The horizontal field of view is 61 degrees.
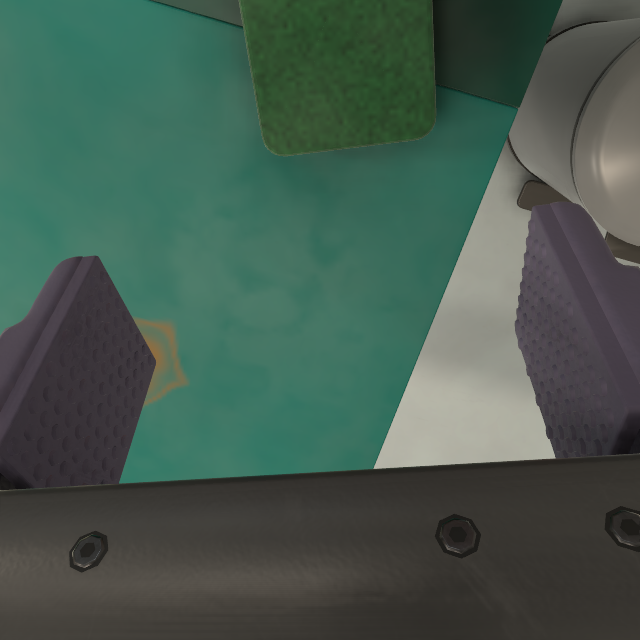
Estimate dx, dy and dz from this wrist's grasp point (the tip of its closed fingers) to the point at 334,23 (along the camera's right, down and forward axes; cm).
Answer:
(0.6, -9.5, 5.4)

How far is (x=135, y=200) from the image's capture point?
252 millimetres

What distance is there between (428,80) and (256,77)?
0.200ft

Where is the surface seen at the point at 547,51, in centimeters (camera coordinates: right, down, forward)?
(33.5, -39.6, 80.2)

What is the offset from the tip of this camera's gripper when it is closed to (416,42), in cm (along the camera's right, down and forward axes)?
(3.4, -8.9, 5.5)

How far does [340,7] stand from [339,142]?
0.143ft

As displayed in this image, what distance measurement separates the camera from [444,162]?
0.234 meters

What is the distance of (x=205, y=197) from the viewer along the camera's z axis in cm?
24.8

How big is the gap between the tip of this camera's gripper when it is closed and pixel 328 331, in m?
0.144

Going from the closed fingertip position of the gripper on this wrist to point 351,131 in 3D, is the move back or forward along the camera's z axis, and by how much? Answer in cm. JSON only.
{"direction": "forward", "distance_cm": 6.9}

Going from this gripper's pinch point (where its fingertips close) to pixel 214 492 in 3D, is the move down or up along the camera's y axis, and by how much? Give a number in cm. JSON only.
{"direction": "down", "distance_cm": 2.8}

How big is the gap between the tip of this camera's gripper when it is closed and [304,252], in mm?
128

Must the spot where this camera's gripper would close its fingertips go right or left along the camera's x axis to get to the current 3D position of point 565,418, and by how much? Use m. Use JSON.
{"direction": "right", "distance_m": 0.047}

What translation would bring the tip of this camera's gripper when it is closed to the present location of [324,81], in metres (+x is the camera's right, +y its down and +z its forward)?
(0.002, -0.079, 0.062)

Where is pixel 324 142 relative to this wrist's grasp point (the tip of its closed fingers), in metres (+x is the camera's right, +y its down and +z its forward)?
(0.002, -0.060, 0.072)

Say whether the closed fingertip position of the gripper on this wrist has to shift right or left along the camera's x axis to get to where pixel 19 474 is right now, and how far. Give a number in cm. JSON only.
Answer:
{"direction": "left", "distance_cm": 5.0}

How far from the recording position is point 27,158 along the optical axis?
24.7 centimetres

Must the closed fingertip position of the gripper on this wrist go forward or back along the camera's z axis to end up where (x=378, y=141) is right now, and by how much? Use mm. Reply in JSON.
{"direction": "forward", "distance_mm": 70}

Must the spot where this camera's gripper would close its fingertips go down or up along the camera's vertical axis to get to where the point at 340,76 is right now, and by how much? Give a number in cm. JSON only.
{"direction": "up", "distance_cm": 8.0}

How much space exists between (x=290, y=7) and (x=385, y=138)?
0.054m
